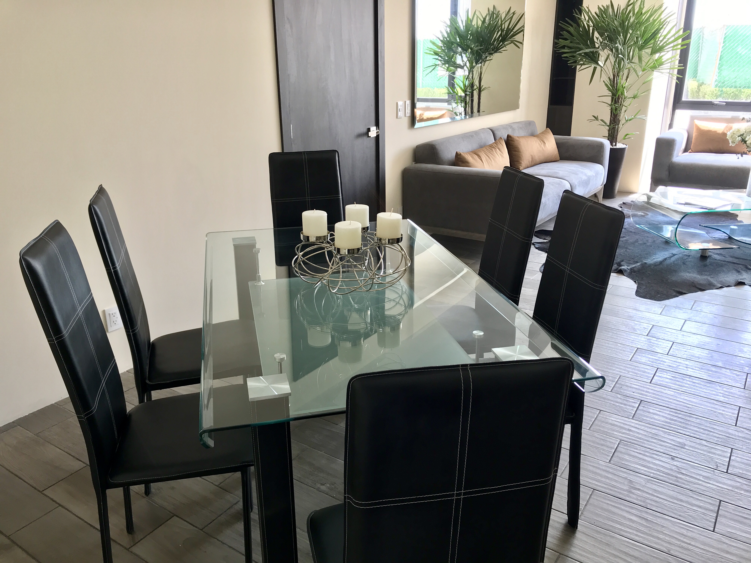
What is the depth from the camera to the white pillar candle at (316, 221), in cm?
193.3
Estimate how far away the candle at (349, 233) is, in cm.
174.0
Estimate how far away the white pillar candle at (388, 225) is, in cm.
183.7
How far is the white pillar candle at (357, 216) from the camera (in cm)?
194.8
